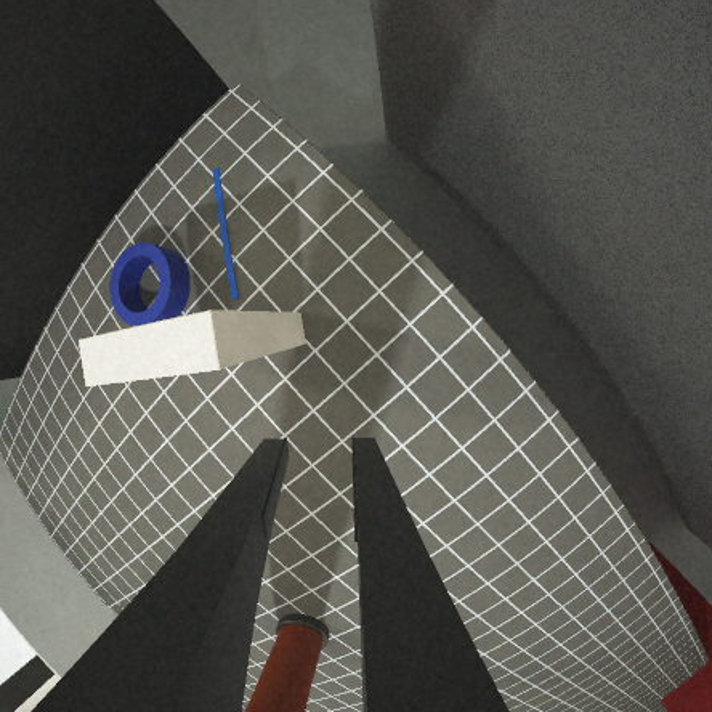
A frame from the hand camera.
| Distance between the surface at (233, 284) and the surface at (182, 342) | 237 millimetres |
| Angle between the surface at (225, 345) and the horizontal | 90 degrees |
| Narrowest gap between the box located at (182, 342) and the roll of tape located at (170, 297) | 46 millimetres |
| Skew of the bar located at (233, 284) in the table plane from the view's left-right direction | 78 degrees |
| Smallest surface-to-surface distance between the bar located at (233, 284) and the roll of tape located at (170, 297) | 59 millimetres |
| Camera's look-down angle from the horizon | 81 degrees |
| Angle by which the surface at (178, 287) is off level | 90 degrees |
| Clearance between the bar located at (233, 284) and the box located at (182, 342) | 32 millimetres |
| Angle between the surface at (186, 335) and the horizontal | 0 degrees |
